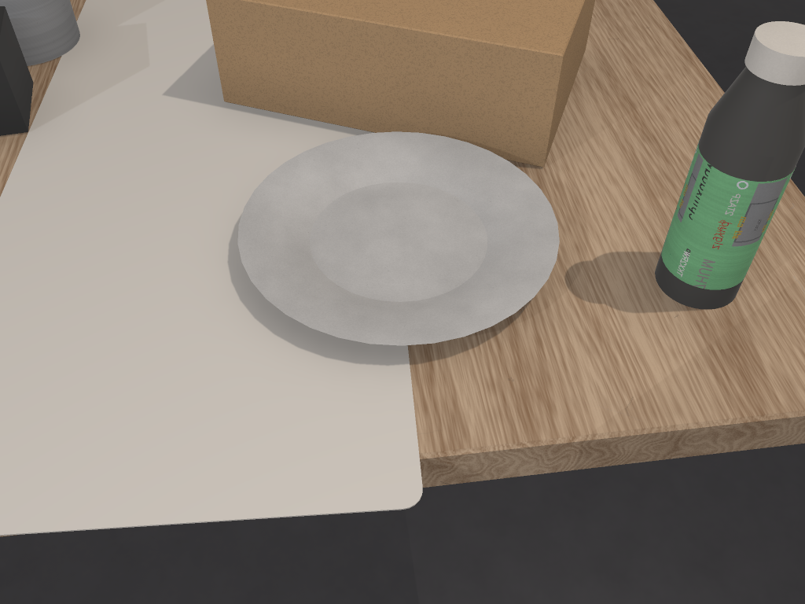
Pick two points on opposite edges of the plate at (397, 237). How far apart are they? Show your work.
Real size ≈ 17.5 cm
Opposite edges: (238, 229), (558, 247)
Apparent size = √((558 − 238)² + (247 − 229)²) = 321 px
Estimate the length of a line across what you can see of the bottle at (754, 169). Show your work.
Real size ≈ 4.3 cm
Opposite edges: (698, 144), (787, 184)
Apparent size = √((787 − 698)² + (184 − 144)²) = 98 px
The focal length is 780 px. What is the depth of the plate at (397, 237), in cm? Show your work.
Distance from the camera = focal length × real size ÷ apparent size = 780 × 17.5 ÷ 321 = 42.5 cm
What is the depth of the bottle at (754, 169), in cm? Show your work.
Distance from the camera = focal length × real size ÷ apparent size = 780 × 4.3 ÷ 98 = 34.2 cm
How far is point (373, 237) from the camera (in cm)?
44.2
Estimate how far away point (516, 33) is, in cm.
45.5
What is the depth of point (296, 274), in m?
0.412
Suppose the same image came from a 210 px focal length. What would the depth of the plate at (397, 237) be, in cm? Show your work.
Distance from the camera = focal length × real size ÷ apparent size = 210 × 17.5 ÷ 321 = 11.4 cm
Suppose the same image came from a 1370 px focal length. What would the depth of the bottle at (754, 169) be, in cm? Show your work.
Distance from the camera = focal length × real size ÷ apparent size = 1370 × 4.3 ÷ 98 = 60.1 cm
